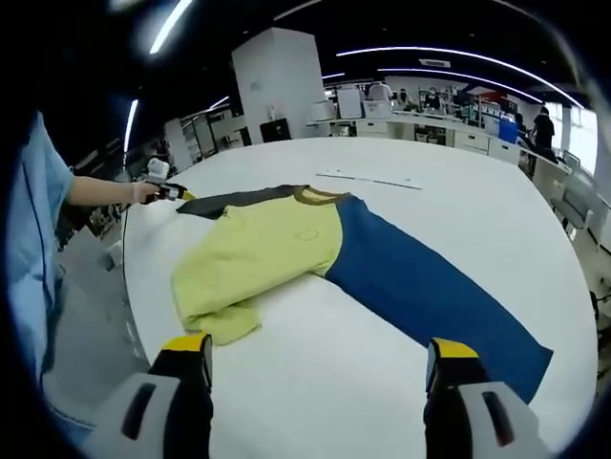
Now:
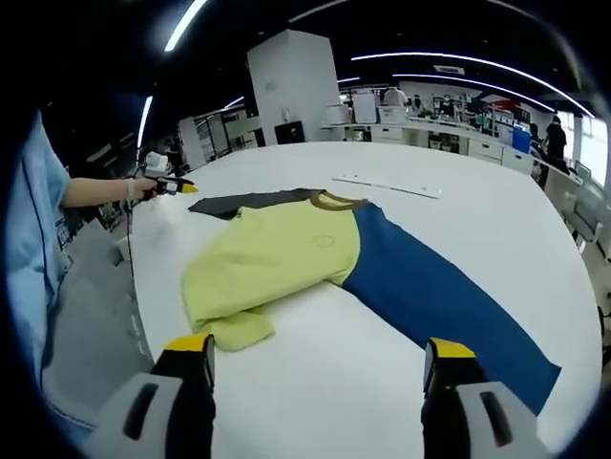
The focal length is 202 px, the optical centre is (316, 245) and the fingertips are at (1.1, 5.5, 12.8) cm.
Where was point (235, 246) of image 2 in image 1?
[221, 244]
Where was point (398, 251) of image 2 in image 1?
[381, 241]
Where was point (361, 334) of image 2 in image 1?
[346, 323]
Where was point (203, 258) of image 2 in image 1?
[191, 257]
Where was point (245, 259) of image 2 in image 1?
[231, 256]
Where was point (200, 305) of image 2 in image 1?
[189, 302]
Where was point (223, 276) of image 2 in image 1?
[211, 274]
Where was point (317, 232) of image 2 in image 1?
[300, 227]
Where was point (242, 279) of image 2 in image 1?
[229, 275]
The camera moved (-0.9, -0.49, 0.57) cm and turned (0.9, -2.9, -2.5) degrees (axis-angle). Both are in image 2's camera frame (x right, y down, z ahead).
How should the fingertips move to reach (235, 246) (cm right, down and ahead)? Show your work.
Match in image 1: (221, 244)
Lens distortion: small
With the camera's turn undone = (221, 244) rotated by (-0.9, 2.9, 2.5) degrees = (233, 243)
Disparity in y = 243 - 246 = -3 px, too small to triangulate
Estimated depth ≈ 32.4 cm
Right of the camera ≈ -13.9 cm
Down from the camera ≈ 0.1 cm
Offset = (right, down, depth) - fingertips = (-13.9, 0.1, 32.4) - (1.1, 5.5, 12.8) = (-15.0, -5.4, 19.6) cm
Between the fingers? no
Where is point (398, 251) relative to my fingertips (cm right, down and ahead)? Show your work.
Match in image 1: (381, 241)
Lens distortion: small
With the camera's turn undone = (381, 241) rotated by (-0.9, 2.9, 2.5) degrees = (393, 247)
Disparity in x = 393 - 398 = -5 px, too small to triangulate
Estimated depth ≈ 27.0 cm
Right of the camera ≈ 11.6 cm
Down from the camera ≈ 0.9 cm
Offset = (right, down, depth) - fingertips = (11.6, 0.9, 27.0) - (1.1, 5.5, 12.8) = (10.5, -4.6, 14.2) cm
Between the fingers? no
